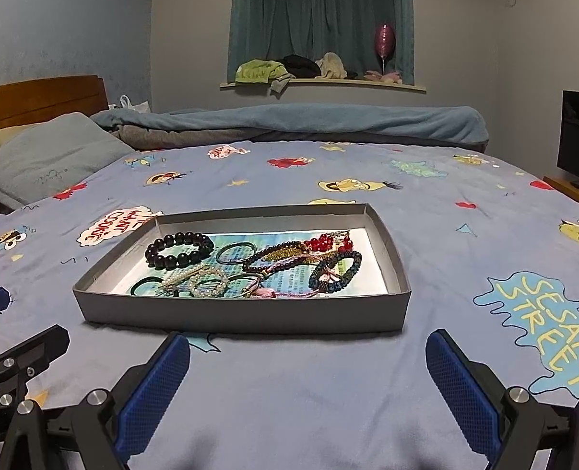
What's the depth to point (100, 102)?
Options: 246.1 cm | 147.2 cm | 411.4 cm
147.2 cm
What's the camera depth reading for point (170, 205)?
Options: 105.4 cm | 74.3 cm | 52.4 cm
52.4 cm
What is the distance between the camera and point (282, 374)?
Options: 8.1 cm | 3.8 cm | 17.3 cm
17.3 cm
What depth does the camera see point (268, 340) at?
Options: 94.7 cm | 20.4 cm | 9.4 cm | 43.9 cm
20.4 cm
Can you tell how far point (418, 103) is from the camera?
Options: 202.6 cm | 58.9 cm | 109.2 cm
202.6 cm
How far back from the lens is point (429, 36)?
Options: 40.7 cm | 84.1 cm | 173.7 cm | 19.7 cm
173.7 cm
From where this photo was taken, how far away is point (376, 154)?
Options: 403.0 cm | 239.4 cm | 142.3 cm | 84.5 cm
84.5 cm
